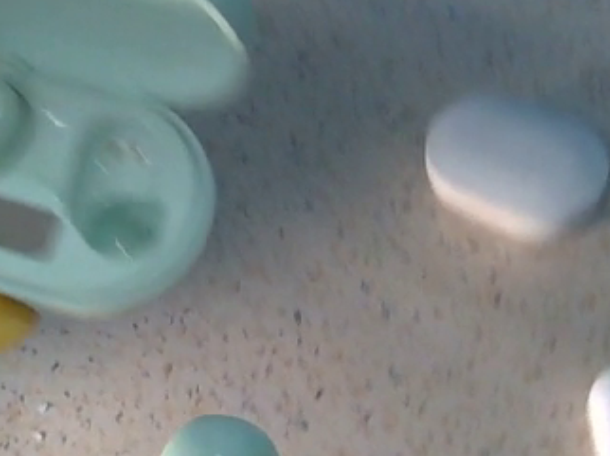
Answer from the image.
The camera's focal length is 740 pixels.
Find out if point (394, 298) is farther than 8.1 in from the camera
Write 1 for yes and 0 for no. 1
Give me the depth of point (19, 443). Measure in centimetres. 26.8
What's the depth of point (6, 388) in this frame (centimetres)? 27.9
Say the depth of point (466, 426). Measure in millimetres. 245
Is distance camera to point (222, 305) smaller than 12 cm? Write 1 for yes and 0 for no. 0
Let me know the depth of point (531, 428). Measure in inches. 9.5
